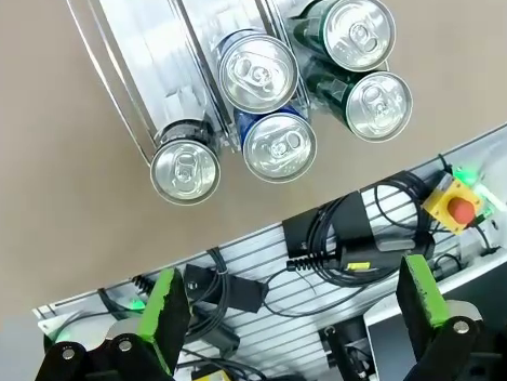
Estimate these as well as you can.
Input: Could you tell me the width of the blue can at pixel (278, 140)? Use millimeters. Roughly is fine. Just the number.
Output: 51
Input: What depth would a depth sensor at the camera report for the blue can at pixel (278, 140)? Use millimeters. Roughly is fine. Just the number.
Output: 264
